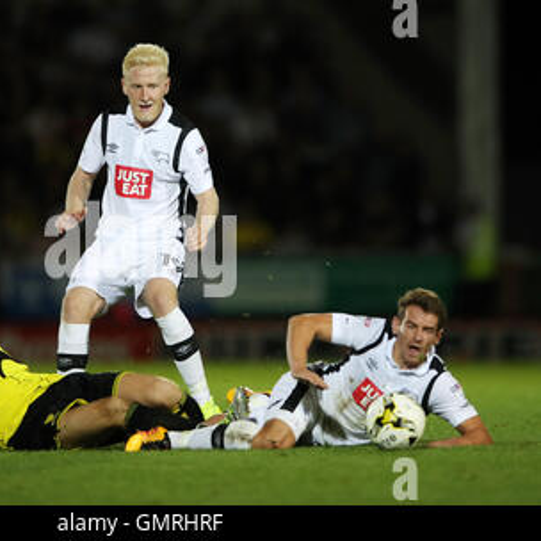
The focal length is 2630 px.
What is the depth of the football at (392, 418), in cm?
1360.2
